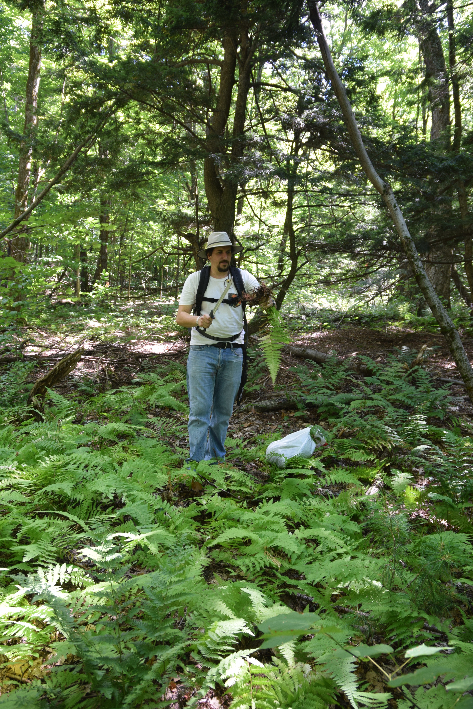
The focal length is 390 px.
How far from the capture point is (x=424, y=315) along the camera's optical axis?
12.4 m

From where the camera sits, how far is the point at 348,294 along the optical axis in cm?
1602

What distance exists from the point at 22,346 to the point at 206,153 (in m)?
5.31

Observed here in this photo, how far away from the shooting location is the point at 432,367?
25.3 feet

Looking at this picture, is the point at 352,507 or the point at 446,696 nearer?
the point at 446,696

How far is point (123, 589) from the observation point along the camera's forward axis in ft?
6.15

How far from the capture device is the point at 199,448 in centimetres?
410

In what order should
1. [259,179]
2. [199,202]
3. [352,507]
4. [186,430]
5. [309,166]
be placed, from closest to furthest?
[352,507] < [186,430] < [259,179] < [309,166] < [199,202]

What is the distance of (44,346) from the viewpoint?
857 cm

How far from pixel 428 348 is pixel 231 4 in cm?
724

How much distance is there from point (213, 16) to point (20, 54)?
1554cm

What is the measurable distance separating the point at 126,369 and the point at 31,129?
17.8ft

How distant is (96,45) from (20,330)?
630 centimetres

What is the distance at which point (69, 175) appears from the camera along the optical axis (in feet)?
30.0

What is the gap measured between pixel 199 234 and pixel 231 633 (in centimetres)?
832

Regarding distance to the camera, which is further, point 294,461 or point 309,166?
point 309,166

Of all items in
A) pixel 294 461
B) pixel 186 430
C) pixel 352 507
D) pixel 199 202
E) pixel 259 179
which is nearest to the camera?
pixel 352 507

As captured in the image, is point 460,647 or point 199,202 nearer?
point 460,647

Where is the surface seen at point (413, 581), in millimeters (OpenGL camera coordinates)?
(1083, -1390, -2384)

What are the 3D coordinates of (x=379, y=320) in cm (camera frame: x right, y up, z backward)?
(449, 108, -1206)

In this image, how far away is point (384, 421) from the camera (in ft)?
16.7

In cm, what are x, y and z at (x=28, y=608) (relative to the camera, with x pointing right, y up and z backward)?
(-108, -132, -203)

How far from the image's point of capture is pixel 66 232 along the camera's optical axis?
10.2m
